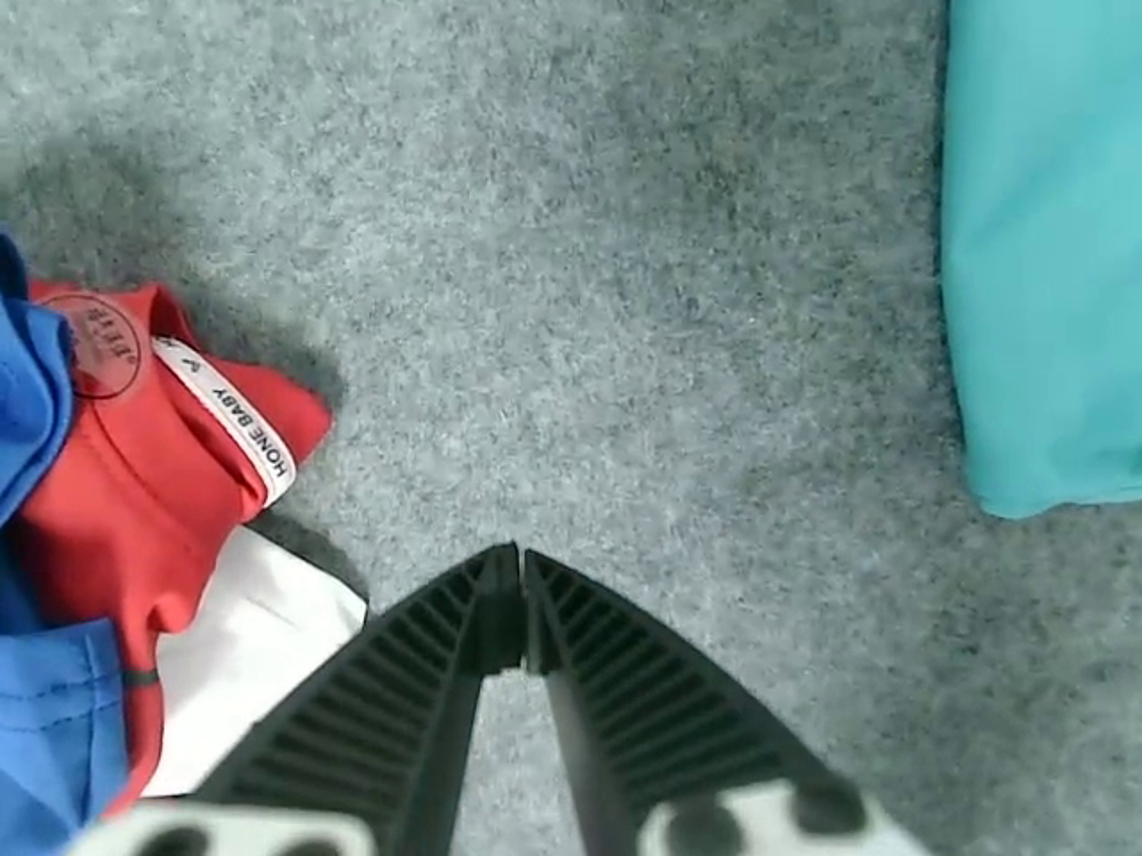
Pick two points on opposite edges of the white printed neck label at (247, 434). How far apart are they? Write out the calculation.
Physical span ~ 4.8 cm
Edge pixels: (179, 341), (287, 490)
Span in pixels = sqrt((287 - 179)**2 + (490 - 341)**2) = 184 px
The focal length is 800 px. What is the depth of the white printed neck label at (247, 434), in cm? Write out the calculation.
Distance = focal length * physical span / span in pixels = 800 * 4.8 / 184 = 20.9 cm
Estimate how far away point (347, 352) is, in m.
0.23
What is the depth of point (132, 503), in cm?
17.9
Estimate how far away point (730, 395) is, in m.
0.22
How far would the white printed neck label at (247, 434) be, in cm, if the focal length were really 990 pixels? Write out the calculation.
Distance = focal length * physical span / span in pixels = 990 * 4.8 / 184 = 25.8 cm
